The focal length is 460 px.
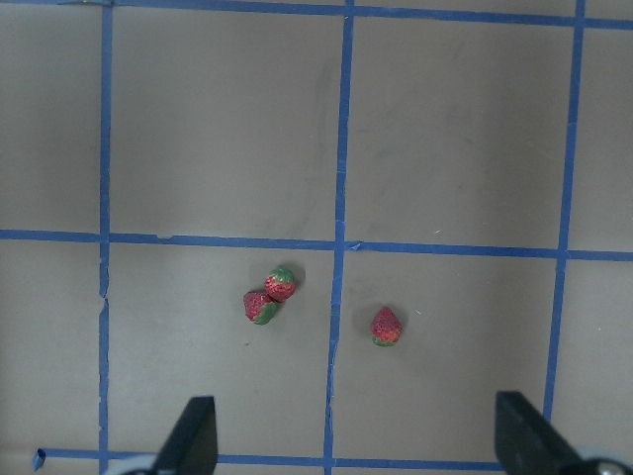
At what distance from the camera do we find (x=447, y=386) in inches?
19.51

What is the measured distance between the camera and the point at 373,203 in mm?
478

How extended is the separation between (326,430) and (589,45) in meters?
0.488

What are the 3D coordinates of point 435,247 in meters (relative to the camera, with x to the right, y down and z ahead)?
(0.124, 0.009, 0.483)

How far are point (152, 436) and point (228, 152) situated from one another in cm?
31.5

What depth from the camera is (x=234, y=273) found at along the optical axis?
0.482m

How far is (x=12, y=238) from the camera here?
1.554 ft

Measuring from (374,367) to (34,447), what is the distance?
0.377 m

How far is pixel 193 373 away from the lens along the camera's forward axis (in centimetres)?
48.9

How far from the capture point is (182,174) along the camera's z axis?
1.548ft

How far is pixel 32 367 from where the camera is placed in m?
0.485

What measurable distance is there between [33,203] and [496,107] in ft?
1.595

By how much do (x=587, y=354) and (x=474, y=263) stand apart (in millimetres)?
160

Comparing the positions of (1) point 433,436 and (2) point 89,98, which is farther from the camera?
(1) point 433,436

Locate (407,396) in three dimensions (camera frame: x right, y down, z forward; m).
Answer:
(0.097, 0.170, 0.496)

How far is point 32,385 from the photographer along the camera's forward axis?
1.596 ft

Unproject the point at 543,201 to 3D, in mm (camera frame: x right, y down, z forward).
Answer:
(236, -40, 479)

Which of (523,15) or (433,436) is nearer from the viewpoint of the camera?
(523,15)

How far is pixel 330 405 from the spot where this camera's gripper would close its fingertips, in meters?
0.356

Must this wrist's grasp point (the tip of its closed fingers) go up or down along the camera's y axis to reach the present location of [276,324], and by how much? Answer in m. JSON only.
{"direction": "down", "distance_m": 0.032}

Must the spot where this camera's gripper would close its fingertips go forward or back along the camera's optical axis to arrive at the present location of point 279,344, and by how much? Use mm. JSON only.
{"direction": "forward", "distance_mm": 329}

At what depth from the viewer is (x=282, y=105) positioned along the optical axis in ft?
1.534

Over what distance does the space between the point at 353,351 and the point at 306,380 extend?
2.35 inches

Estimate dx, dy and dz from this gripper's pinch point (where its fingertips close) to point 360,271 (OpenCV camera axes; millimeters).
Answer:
(33, -24, 324)
